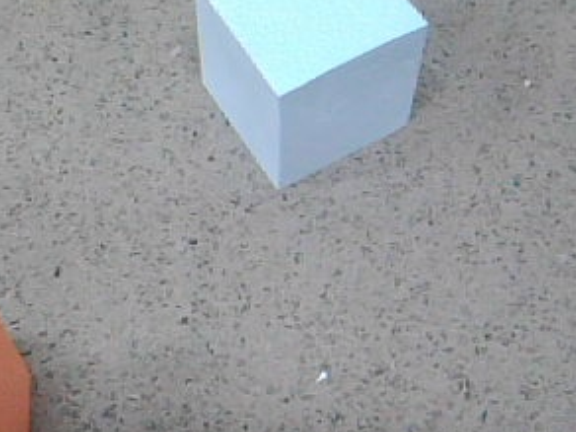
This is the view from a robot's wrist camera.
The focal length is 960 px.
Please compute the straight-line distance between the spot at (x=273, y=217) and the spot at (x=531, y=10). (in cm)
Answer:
14.8 centimeters.
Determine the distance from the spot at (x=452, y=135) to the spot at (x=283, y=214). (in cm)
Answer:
7.4 centimeters.
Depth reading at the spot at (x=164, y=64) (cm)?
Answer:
38.6 centimeters.
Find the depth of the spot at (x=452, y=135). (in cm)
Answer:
37.2 centimeters.
